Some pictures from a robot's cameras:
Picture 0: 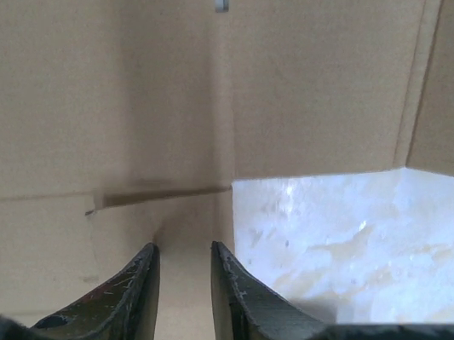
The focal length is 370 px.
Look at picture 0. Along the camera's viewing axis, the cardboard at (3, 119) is 13.5 centimetres out.
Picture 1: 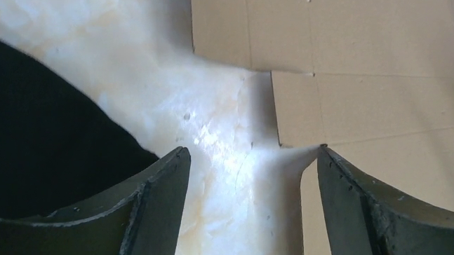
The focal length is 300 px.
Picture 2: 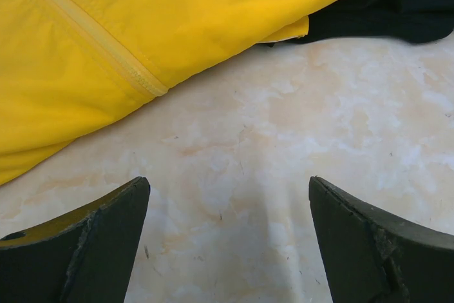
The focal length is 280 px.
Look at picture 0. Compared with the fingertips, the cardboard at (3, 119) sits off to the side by 6.6 centimetres to the left.
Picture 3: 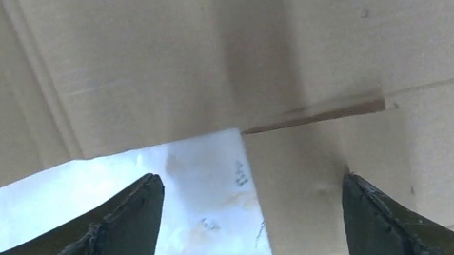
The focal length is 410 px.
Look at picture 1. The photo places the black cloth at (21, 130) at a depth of 13.7 centimetres.
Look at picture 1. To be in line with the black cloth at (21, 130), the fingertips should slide 10.5 centimetres to the left.
